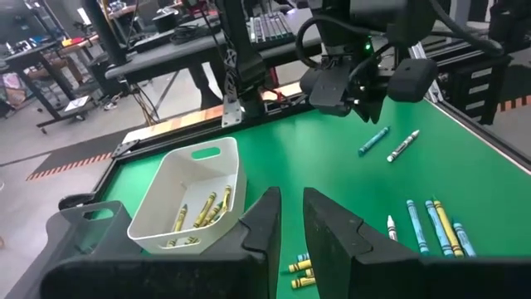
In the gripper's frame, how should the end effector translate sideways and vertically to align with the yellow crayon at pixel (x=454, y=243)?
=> It's 7.8 in right and 5.7 in down in the gripper's frame.
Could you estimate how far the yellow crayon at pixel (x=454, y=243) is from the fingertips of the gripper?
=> My estimate: 11.3 in.
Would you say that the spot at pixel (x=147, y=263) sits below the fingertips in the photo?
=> Yes.
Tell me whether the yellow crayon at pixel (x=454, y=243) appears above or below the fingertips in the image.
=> The yellow crayon at pixel (x=454, y=243) appears below the fingertips in the image.
